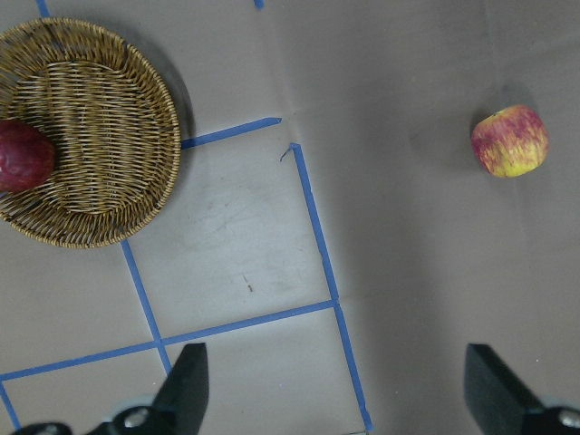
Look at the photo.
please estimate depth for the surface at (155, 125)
0.479 m.
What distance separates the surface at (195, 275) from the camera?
0.520 m from the camera.
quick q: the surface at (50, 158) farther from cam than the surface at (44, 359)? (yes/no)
no
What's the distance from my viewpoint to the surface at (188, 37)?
Roughly 0.465 m from the viewpoint.
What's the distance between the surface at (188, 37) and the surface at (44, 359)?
Looks like 0.446 m.
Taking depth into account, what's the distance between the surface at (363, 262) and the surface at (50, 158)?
My estimate is 0.377 m.
